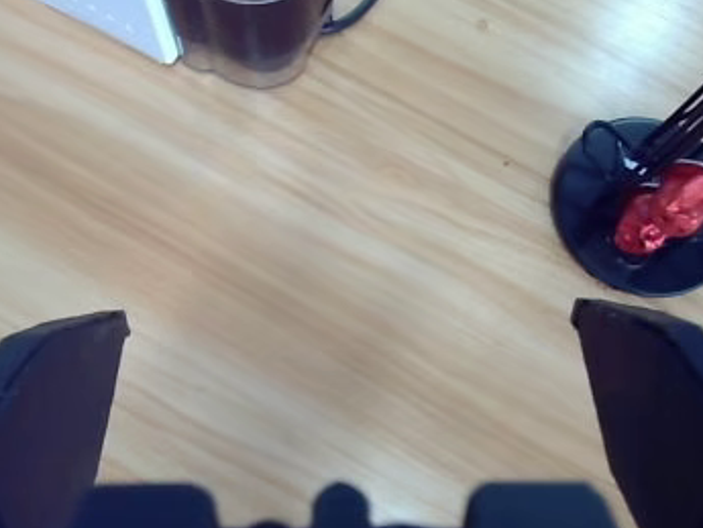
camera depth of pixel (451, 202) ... 36.0 centimeters
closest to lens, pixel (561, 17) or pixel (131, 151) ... pixel (131, 151)
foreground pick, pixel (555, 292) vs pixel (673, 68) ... pixel (555, 292)
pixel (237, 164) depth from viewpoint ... 35.6 centimeters
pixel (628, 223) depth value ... 32.5 centimeters
